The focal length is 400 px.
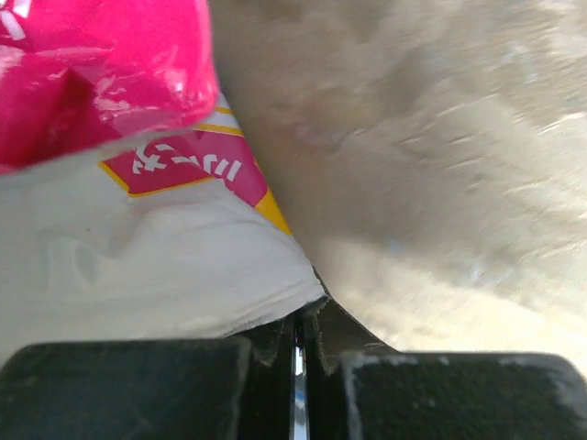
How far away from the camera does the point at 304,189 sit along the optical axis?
146 millimetres

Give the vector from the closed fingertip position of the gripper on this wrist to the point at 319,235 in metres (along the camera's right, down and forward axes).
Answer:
(0.009, -0.022, 0.011)

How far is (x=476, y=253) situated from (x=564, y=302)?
31 millimetres

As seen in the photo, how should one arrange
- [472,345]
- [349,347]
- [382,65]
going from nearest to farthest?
1. [349,347]
2. [382,65]
3. [472,345]

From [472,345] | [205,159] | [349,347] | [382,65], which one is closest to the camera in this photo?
[349,347]

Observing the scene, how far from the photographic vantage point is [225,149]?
0.125 metres

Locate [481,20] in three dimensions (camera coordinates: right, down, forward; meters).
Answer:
(0.041, -0.043, 0.085)

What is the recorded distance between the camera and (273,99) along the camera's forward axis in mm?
126

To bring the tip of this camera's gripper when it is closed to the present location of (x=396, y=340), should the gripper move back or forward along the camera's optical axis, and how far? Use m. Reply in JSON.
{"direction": "forward", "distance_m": 0.033}

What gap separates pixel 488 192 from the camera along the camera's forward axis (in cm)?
11.0

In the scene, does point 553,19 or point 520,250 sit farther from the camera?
point 520,250

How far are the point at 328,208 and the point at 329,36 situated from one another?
6.1 centimetres

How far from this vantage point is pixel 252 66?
0.122m

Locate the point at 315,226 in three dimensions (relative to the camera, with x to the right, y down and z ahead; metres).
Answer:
(0.009, 0.003, 0.156)

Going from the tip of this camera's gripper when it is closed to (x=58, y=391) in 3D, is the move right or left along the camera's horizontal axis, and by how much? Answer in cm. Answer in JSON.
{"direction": "left", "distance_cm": 2.0}

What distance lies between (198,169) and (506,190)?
0.296 ft

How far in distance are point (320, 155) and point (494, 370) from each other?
0.347 feet

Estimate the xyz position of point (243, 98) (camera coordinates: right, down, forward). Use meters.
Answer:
(-0.016, -0.040, 0.132)

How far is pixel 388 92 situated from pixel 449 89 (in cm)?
1.6

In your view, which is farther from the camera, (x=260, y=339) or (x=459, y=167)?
(x=459, y=167)

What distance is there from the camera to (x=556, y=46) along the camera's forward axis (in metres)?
0.081

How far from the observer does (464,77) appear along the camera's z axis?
0.094m

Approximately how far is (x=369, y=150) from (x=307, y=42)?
3.6cm

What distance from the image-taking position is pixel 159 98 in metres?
0.122

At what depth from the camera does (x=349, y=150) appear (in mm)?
125

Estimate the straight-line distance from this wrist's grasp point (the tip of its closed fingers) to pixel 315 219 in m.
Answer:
0.030
